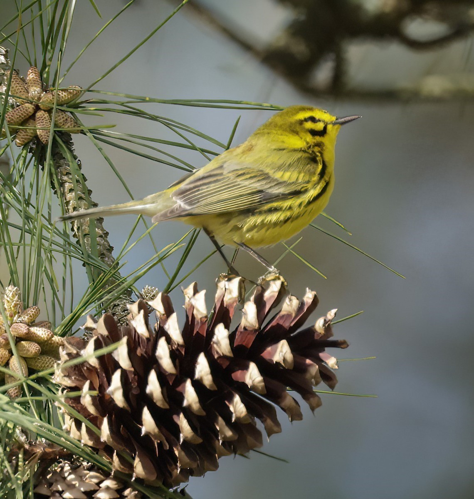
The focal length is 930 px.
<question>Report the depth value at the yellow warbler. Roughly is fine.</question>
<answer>35 centimeters</answer>
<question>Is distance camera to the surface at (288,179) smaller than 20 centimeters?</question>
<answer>no</answer>
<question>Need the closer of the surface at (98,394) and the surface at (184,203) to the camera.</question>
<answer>the surface at (98,394)</answer>
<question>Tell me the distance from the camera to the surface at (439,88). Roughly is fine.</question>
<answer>46 centimeters</answer>
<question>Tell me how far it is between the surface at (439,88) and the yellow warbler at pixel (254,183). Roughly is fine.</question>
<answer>16 centimeters</answer>
